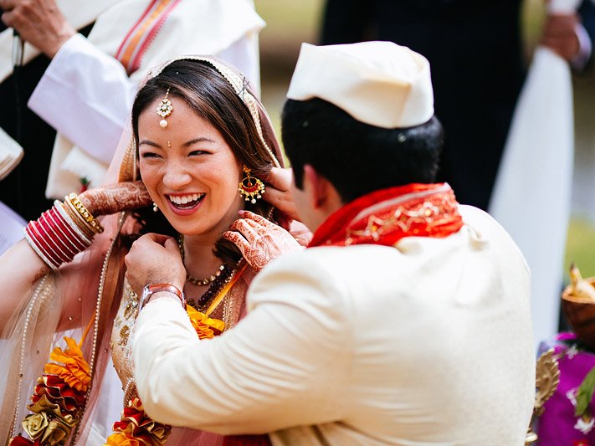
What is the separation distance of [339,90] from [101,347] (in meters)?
1.76

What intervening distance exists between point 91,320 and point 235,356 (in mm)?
1805

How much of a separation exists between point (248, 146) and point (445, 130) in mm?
4661

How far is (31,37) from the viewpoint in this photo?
6259mm

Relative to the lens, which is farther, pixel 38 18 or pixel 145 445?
pixel 38 18

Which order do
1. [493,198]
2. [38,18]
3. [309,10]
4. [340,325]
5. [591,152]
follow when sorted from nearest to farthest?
[340,325] < [38,18] < [493,198] < [591,152] < [309,10]

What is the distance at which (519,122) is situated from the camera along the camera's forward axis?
338 inches

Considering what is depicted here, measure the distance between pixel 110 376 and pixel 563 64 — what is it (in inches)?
155

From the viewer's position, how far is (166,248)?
4494 millimetres

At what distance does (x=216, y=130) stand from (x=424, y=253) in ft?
4.25

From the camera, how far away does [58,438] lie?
181 inches

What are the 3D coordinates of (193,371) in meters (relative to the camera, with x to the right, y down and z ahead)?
(-0.18, 0.25, 3.25)

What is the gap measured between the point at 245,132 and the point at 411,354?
151 cm

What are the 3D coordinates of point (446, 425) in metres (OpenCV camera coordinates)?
(0.26, 0.35, 3.30)

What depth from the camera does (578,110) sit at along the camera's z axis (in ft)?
87.4

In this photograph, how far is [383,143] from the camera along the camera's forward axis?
3.27m

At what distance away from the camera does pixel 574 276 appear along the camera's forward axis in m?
5.52

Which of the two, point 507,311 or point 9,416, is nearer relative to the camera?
point 507,311

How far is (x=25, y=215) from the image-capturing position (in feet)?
21.5

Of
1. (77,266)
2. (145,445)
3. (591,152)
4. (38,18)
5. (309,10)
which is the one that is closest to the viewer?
(145,445)

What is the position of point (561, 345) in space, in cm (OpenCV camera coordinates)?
(78, 36, 554)

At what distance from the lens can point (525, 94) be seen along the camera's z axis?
8580 millimetres

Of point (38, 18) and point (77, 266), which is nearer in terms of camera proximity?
point (77, 266)
